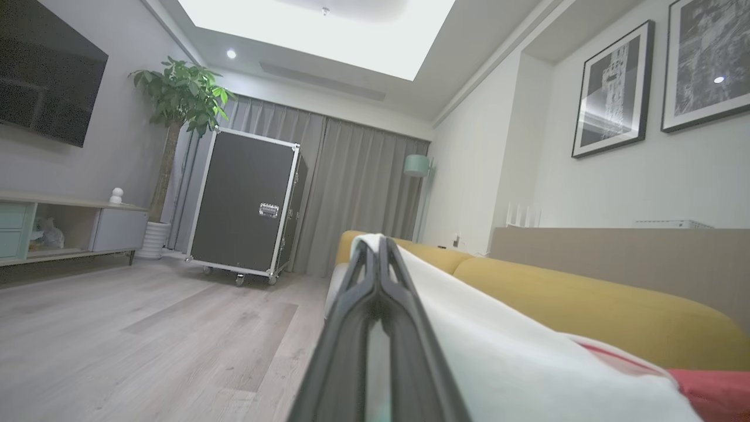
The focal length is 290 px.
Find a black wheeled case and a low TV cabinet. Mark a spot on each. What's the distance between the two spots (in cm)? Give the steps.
Black wheeled case: at (246, 211), depth ≈ 240.6 cm
Low TV cabinet: at (64, 226), depth ≈ 185.4 cm
Difference in the image plane ≈ 104.9 cm
Depth difference = 240.6 - 185.4 = 55.2 cm
Distance = √(difference in the image plane² + depth difference²) = √(104.9² + 55.2²) = 118.5 cm
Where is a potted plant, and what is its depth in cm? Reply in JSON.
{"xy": [182, 94], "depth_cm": 258.5}
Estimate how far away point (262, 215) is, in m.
2.426
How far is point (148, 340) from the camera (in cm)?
127.0
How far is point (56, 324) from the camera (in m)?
1.198
